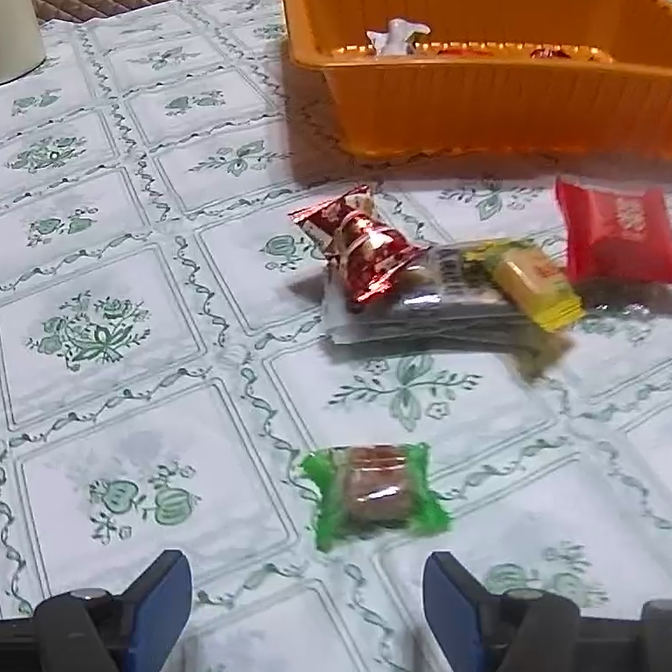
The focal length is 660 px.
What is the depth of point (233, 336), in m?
0.259
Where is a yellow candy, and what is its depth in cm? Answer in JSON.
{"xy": [537, 284], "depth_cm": 22.2}
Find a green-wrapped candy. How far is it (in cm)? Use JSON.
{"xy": [375, 493], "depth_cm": 19.8}
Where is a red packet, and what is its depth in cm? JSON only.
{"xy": [620, 233], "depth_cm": 23.3}
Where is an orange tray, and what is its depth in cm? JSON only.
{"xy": [511, 100], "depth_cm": 29.6}
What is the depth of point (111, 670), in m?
0.076
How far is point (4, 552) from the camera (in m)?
0.208
